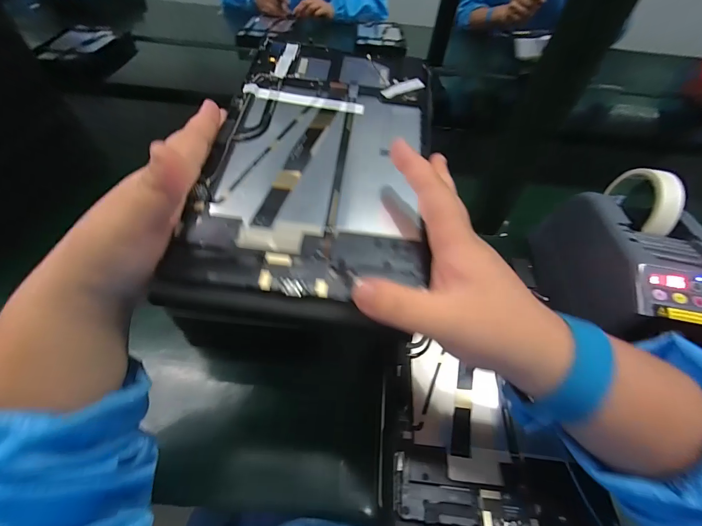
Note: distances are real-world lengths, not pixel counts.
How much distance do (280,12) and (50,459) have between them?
1338 mm

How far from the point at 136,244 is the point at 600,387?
8.97 inches

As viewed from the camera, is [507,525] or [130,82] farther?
[130,82]

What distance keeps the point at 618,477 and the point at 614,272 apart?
0.215 meters

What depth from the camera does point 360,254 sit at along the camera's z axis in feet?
0.603

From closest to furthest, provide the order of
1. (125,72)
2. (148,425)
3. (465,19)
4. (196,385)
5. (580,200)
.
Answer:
(148,425), (196,385), (580,200), (125,72), (465,19)

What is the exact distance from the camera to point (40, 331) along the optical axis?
6.61 inches

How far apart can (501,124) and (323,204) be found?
135.8cm

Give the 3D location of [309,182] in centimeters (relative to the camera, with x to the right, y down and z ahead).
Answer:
(-2.7, -5.3, 21.2)

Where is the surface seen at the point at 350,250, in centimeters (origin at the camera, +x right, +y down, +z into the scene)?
(0.0, -0.7, 18.4)

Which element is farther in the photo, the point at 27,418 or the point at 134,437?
the point at 134,437

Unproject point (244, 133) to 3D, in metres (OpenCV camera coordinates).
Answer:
(-0.076, -0.092, 0.230)

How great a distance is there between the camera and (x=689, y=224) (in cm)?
34.1

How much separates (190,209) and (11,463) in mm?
145

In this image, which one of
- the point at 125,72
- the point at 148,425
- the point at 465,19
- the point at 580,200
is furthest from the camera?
the point at 465,19

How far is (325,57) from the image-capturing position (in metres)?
0.288

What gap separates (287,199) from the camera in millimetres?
205

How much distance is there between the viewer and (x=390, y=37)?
1.049 m

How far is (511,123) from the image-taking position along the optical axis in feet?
4.151

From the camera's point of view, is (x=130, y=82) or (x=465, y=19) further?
(x=465, y=19)

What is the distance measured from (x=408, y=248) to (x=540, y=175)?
1342mm

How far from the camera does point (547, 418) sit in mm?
166

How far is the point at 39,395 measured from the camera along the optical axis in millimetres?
164
